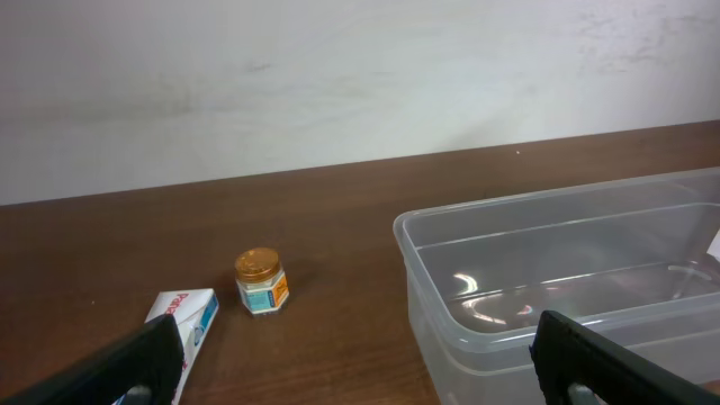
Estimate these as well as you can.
Suppose the photo fades out column by column, beginning on the left. Is the box @ (x=588, y=252) gone before the middle of the picture?
A. no
B. yes
Answer: A. no
Sorting detections by x ascending, would the box @ (x=588, y=252) come before or after an object sitting exactly at the image centre?
A. after
B. before
Answer: A. after
